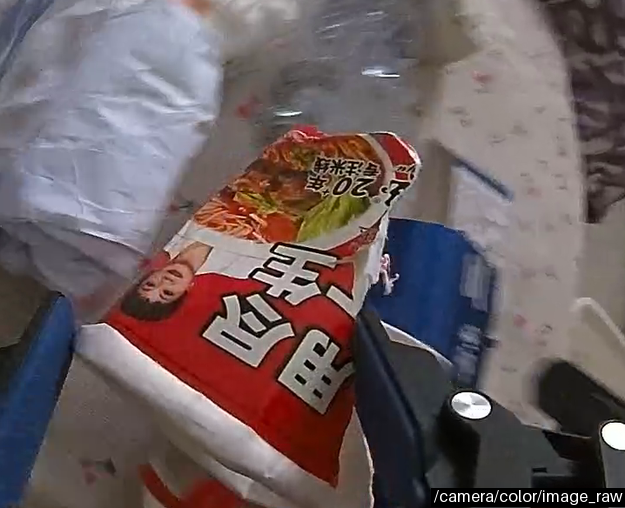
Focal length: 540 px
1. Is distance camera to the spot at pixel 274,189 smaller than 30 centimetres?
Yep
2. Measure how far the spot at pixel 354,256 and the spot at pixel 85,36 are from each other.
9 centimetres
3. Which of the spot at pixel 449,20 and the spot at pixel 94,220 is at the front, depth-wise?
The spot at pixel 94,220
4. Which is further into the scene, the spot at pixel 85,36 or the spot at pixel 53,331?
The spot at pixel 85,36
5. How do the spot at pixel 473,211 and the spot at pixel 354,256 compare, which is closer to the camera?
The spot at pixel 354,256
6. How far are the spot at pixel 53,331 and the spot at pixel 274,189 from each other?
7 centimetres
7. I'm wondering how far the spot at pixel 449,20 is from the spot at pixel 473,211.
10 centimetres
